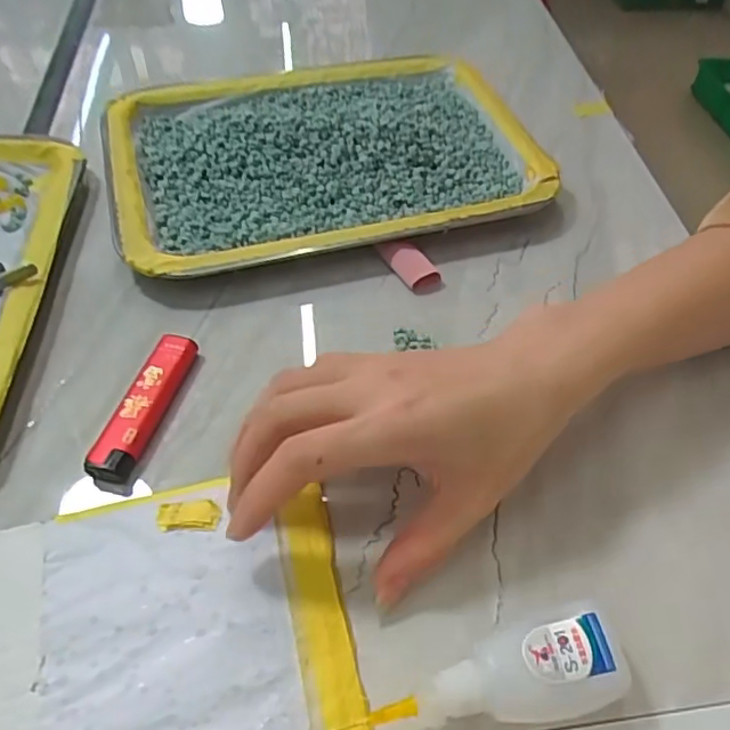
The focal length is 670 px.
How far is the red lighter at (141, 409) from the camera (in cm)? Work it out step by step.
Opposite edges: (182, 335), (98, 481)
Actual size ≈ 7.8 cm
Size in pixels = √((182 - 98)² + (481 - 335)²) = 168 px
Depth = focal length × actual size / size in pixels = 670 × 7.8 / 168 = 31.1 cm
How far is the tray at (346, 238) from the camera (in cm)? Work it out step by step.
Opposite edges: (111, 217), (555, 163)
Actual size ≈ 28.4 cm
Size in pixels = √((555 - 111)² + (217 - 163)²) = 447 px
Depth = focal length × actual size / size in pixels = 670 × 28.4 / 447 = 42.6 cm
